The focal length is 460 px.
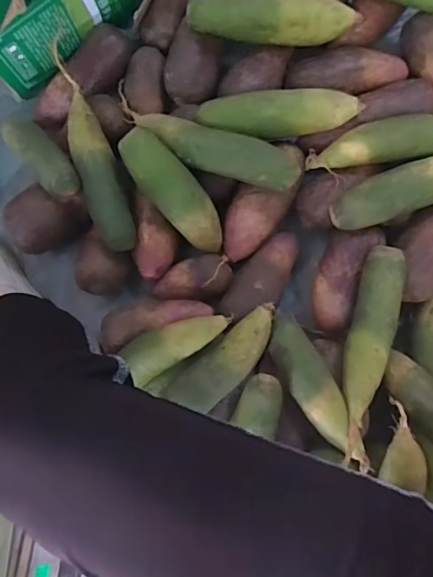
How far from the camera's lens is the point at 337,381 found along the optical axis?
57.3 centimetres

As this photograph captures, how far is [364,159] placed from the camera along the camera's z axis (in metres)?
0.577

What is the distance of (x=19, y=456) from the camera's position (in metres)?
0.275

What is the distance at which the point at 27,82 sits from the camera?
67.9 cm

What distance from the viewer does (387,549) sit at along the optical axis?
0.302 metres

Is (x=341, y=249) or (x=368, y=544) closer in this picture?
(x=368, y=544)

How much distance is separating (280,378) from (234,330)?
0.081 m

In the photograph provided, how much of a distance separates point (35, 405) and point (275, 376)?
34.2cm

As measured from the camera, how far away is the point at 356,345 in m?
0.551

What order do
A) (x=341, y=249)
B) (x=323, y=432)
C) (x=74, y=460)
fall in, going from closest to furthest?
(x=74, y=460) → (x=323, y=432) → (x=341, y=249)

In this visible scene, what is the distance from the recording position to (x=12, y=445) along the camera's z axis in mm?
275

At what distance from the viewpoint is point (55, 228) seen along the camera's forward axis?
2.019 ft

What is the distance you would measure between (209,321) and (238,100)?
275 mm

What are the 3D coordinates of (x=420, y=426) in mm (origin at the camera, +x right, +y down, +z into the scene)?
(244, 165, 551)

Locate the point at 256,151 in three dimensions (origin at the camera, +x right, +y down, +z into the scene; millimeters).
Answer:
(48, -162, 546)

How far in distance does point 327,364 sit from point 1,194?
1.745 ft

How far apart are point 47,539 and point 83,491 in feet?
0.106

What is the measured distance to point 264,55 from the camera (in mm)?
619

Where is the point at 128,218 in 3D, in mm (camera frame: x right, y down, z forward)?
(-113, -90, 592)

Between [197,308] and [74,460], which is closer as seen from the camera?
[74,460]

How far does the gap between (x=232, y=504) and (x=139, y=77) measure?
0.564 metres

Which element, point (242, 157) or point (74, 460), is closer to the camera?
point (74, 460)

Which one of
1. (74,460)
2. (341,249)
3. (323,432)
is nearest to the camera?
(74,460)
